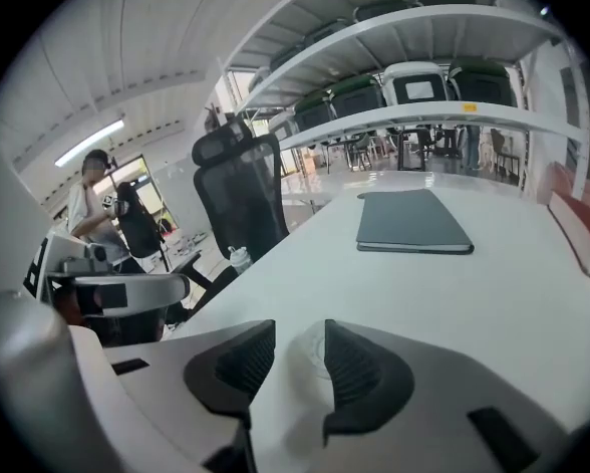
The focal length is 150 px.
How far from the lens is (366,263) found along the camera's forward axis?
0.181 meters

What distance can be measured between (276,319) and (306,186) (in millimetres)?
1301

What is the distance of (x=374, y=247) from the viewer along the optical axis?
0.193m

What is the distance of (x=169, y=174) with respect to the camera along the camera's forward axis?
2.891 metres

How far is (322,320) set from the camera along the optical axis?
134mm

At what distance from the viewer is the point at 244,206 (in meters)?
0.738

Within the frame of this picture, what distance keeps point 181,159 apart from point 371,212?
4.433m

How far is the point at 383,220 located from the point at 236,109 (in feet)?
4.819

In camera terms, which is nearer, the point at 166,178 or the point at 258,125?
the point at 166,178

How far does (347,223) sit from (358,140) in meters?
4.020

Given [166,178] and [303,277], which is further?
[166,178]

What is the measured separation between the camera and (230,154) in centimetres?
66.9

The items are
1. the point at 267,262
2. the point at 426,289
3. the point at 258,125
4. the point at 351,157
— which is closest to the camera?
the point at 426,289

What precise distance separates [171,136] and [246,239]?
4527mm

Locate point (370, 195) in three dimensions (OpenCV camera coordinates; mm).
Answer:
(186, -103, 349)

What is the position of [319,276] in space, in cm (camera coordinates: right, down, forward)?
(3.1, 5.1, 18.8)

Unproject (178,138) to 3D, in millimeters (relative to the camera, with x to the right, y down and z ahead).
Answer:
(-3053, -2632, 3074)

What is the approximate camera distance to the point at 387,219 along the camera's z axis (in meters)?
0.231

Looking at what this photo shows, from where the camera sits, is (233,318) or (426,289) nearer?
(426,289)

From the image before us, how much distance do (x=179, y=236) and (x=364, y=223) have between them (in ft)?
14.066

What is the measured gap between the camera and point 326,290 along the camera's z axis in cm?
16.6

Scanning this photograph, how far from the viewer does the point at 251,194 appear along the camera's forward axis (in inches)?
27.83

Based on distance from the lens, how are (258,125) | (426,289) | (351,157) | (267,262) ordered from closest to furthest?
(426,289)
(267,262)
(351,157)
(258,125)
